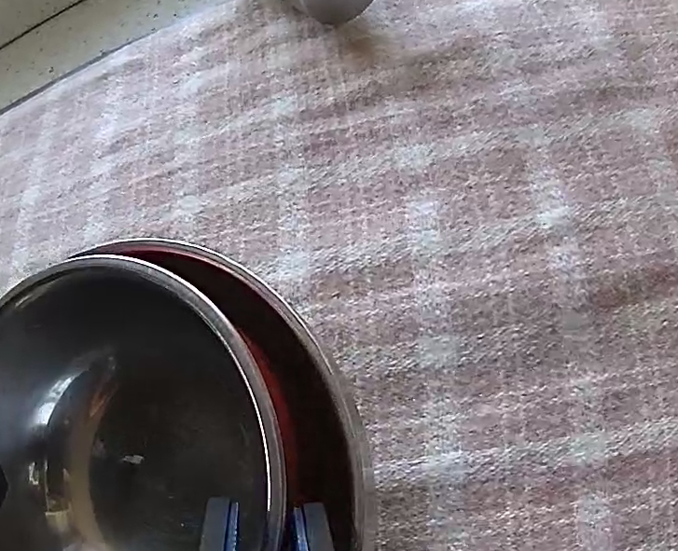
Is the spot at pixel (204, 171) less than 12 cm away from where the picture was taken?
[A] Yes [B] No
B
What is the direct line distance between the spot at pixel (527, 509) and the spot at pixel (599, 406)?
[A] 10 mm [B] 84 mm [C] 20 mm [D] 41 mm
D
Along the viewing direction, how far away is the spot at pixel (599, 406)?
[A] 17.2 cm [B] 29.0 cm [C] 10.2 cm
A
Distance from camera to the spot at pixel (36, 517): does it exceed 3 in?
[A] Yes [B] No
A
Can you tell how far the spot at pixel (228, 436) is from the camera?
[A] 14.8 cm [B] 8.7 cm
A
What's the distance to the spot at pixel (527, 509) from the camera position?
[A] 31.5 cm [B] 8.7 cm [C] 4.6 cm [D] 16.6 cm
D
